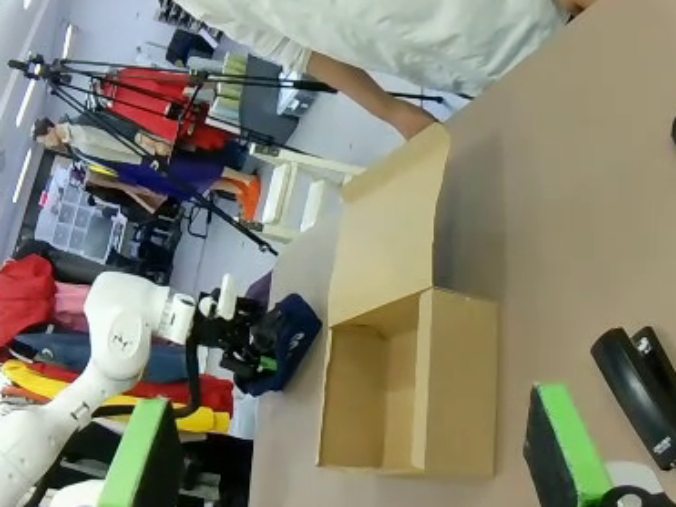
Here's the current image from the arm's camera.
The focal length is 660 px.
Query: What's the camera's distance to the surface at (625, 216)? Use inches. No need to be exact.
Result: 21 inches
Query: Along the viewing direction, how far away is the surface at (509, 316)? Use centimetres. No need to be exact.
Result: 66 centimetres
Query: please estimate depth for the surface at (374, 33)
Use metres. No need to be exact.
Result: 0.80 metres
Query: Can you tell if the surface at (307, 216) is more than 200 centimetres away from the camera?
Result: Yep
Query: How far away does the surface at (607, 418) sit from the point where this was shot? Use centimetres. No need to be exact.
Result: 51 centimetres
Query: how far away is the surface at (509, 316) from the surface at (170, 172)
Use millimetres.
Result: 4235 millimetres
